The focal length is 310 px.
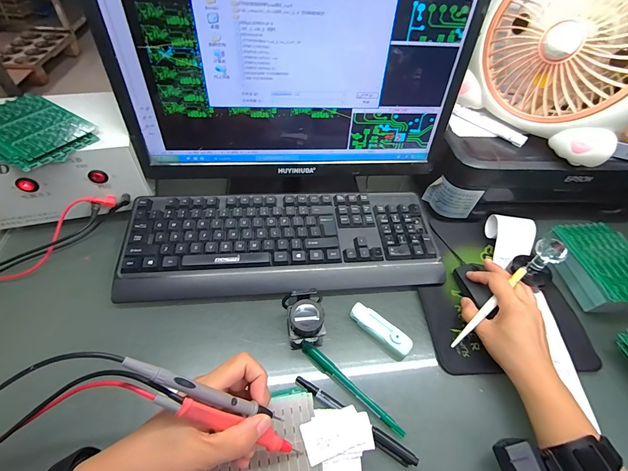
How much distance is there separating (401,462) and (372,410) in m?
0.05

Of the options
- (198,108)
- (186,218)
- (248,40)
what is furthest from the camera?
(186,218)

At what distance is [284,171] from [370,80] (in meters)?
0.17

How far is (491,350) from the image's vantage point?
1.158 feet

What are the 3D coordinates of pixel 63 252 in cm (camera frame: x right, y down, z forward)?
(-34.3, 2.3, 41.9)

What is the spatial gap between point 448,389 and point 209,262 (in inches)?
12.84

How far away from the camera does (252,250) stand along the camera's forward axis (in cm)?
41.4

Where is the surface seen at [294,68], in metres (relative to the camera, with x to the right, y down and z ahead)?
(-0.025, -0.205, 0.377)

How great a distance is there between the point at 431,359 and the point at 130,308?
37.8 centimetres

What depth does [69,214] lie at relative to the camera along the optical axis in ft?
1.41

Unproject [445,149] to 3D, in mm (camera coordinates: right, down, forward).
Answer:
(200, -130, 463)

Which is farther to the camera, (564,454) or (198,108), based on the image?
(198,108)

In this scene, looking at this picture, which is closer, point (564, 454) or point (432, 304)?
point (564, 454)

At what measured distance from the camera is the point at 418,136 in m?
0.45

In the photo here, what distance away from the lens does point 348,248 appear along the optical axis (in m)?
0.43

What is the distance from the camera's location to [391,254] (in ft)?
1.42

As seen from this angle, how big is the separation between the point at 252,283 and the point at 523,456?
326mm

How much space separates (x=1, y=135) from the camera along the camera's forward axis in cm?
37.2

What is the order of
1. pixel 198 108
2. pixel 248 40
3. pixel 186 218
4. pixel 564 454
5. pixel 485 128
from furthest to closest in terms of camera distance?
1. pixel 485 128
2. pixel 186 218
3. pixel 198 108
4. pixel 248 40
5. pixel 564 454

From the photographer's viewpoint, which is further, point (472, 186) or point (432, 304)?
point (472, 186)

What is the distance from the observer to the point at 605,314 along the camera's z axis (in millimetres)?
426

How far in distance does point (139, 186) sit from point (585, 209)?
28.32 inches

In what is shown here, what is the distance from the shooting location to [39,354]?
359 mm
